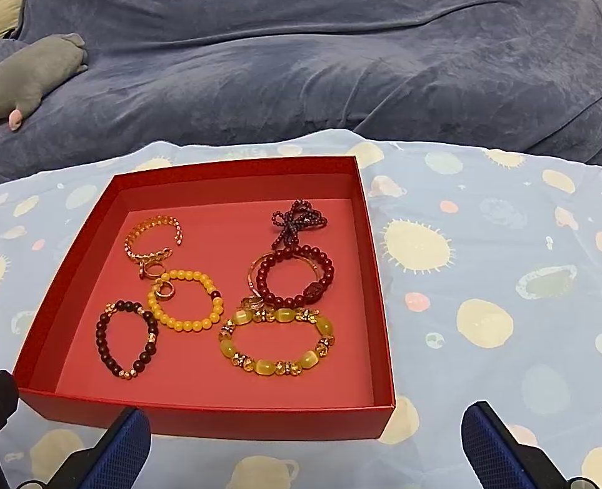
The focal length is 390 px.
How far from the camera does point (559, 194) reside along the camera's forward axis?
0.39 m

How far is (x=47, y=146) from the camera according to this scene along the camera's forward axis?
0.85 m

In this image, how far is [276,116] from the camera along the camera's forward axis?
846 millimetres

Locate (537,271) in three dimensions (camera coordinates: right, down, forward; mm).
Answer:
(213, 18, 303)

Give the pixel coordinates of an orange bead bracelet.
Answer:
(187, 299)

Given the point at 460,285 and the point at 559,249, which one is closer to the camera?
the point at 460,285

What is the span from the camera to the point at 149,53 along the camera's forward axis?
111.3cm

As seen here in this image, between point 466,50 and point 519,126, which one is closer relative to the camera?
point 519,126

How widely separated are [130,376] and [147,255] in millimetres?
119

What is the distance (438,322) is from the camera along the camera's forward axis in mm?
271

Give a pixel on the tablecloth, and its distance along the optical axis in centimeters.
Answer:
(555, 351), 24.2 centimeters

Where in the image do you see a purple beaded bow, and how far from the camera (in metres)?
(297, 223), 0.345 metres

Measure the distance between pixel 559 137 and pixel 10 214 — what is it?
1.17 metres

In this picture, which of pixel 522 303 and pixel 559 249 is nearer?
pixel 522 303

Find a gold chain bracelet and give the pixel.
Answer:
(153, 240)

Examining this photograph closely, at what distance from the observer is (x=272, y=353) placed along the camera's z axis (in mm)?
258

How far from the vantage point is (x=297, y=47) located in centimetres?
93.5

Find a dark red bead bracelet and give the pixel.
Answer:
[295,276]

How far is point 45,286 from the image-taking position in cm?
32.1

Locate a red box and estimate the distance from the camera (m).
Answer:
(211, 423), 0.193 m

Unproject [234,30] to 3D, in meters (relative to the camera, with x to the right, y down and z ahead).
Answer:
(-0.207, -0.683, 1.085)

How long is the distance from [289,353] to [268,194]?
0.573ft

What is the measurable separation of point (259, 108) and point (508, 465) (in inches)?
33.88
